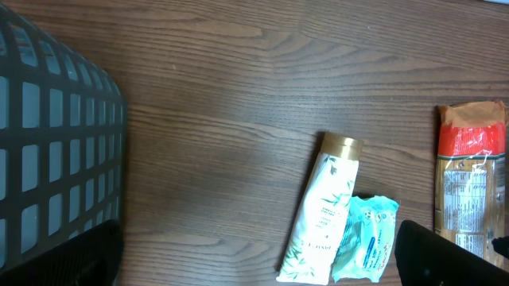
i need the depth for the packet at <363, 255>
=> 33.0 cm
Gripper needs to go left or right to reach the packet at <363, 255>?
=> right
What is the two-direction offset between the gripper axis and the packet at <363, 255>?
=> 13.8 cm to the right and 20.2 cm down
